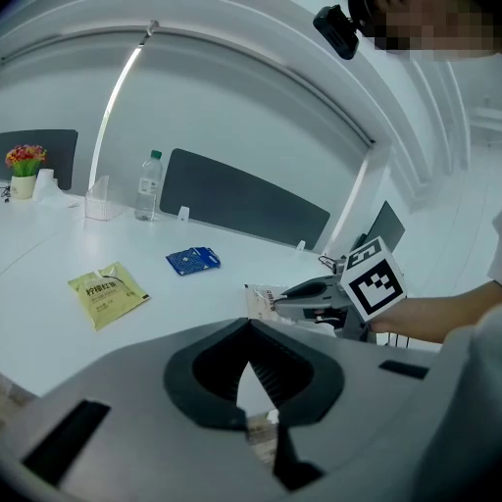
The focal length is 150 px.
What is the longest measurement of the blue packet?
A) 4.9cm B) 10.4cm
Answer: B) 10.4cm
